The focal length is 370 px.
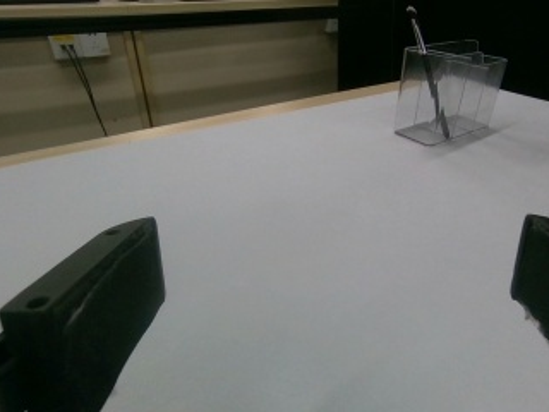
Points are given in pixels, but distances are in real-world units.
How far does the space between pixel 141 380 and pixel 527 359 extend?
19.8 cm

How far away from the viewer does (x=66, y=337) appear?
0.193 ft

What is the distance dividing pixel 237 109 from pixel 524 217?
1.53 m

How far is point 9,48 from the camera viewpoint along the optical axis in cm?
120.1

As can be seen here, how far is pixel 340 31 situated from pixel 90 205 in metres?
1.36

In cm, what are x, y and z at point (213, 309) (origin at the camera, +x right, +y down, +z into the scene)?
(-3.6, 6.2, 22.5)

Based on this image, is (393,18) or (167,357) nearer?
(167,357)

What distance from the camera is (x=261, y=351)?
0.653 ft

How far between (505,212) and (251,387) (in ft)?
0.84

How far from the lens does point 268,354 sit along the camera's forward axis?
197mm

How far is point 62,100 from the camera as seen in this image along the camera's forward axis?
52.51 inches

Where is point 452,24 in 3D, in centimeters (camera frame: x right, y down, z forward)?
(48.7, -49.7, 98.4)

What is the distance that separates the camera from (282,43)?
165.9cm

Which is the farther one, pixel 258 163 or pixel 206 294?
pixel 258 163

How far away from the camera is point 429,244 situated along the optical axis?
0.886 ft

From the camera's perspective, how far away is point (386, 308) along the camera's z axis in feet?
0.72

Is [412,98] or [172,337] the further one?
[412,98]

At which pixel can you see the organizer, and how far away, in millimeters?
[453,90], 395 millimeters
